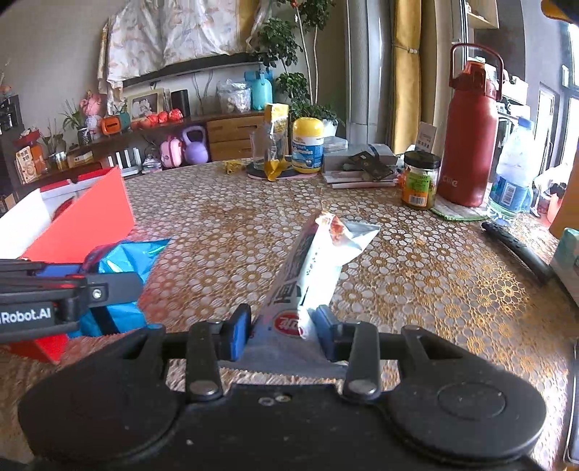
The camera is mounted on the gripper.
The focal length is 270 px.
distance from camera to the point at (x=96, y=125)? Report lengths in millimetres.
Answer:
1511 mm
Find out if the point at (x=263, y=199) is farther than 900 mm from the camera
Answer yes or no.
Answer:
No
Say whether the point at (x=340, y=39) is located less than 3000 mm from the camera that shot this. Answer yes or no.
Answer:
Yes
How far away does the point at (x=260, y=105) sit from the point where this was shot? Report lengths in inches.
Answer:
59.4 in
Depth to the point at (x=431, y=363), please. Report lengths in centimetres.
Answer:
6.2 cm
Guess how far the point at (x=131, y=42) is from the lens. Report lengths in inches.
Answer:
48.8 in
